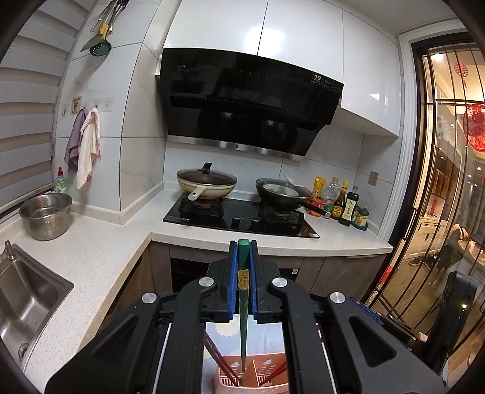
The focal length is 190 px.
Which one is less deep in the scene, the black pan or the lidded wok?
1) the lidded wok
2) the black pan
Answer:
1
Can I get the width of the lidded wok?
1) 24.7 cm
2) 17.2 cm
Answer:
2
